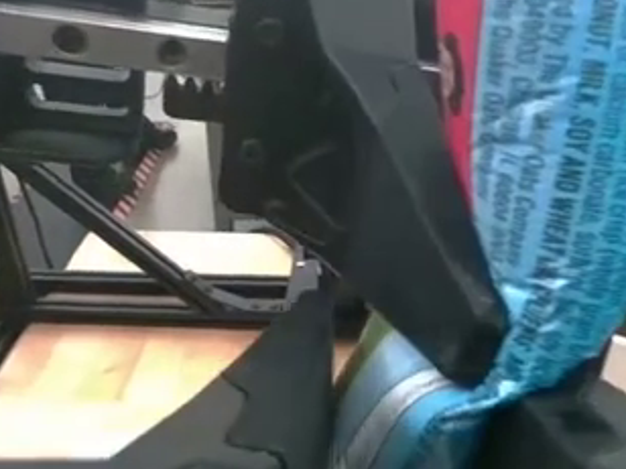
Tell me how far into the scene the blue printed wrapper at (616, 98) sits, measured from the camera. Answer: 0.074 meters
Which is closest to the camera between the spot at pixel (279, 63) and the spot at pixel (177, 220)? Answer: the spot at pixel (279, 63)
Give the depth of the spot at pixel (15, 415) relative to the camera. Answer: 0.636 meters
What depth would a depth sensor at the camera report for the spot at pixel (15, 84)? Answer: 0.139 meters
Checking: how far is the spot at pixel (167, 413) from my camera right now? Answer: 0.634 meters
